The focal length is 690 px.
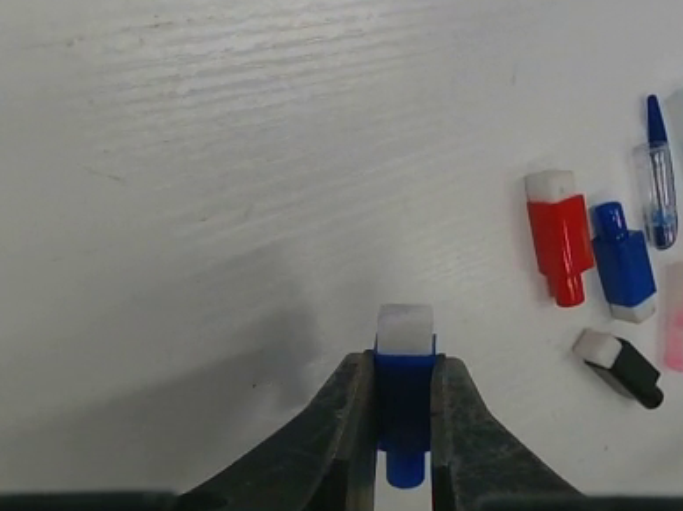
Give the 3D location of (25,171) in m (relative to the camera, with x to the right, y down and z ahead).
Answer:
(-0.061, -0.016, 0.144)

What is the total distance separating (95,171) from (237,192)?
30 mm

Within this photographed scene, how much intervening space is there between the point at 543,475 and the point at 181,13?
0.12 meters

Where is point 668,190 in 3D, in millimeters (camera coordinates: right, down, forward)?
(108, -22, 217)

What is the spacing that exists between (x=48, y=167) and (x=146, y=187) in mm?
19

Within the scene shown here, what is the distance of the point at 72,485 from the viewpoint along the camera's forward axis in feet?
0.50

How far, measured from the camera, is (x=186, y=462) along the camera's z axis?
0.16 metres

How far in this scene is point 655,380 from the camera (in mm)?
216

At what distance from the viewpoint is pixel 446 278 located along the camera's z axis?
18.9 centimetres

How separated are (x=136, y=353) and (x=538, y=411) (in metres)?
0.12

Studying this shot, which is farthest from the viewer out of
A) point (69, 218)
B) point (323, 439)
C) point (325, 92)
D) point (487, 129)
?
point (487, 129)

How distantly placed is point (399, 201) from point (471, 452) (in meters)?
0.10

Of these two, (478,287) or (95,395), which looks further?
(478,287)

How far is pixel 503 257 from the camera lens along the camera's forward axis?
19.7 cm

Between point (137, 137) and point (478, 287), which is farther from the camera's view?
point (478, 287)

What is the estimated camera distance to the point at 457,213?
188 mm

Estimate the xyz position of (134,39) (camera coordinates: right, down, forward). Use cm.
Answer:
(-4.2, -4.4, 14.9)

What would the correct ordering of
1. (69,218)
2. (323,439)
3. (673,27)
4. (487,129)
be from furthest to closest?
(673,27) > (487,129) > (69,218) > (323,439)

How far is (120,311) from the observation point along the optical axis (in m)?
0.15

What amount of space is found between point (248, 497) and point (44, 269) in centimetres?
9.1

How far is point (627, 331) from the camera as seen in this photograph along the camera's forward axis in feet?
0.74

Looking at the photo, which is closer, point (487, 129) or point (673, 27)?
point (487, 129)

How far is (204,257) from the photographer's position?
16.0cm
